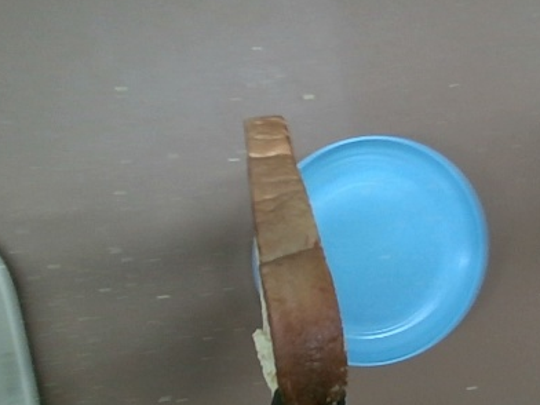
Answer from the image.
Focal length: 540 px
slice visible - Yes.
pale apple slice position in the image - No pale apple slice visible.
